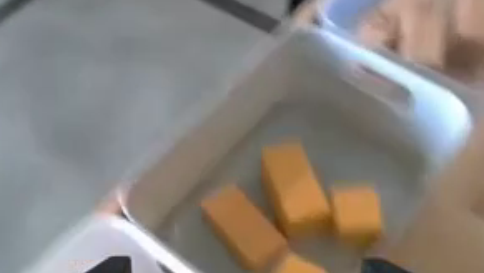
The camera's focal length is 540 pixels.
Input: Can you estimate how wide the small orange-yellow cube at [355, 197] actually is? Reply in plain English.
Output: Close to 3.0 cm.
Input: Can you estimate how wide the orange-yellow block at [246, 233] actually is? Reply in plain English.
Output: Close to 3.2 cm.
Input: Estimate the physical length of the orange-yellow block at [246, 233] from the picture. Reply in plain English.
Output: 6.2 cm or so.
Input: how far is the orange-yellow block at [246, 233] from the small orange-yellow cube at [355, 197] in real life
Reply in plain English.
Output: About 7.6 cm.
